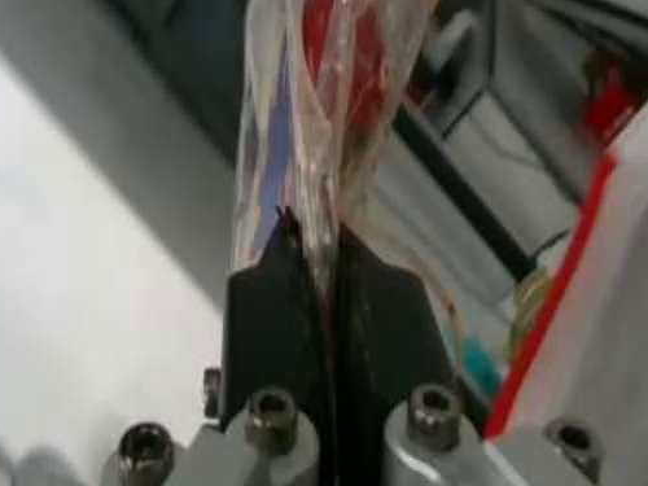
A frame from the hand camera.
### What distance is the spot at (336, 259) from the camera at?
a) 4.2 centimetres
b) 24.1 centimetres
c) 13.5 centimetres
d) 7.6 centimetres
c

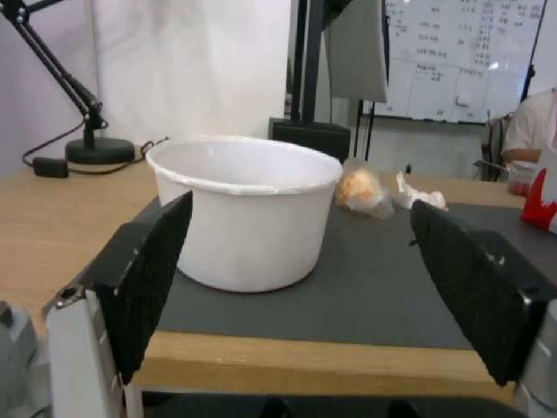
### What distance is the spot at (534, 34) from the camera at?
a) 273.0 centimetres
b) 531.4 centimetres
a

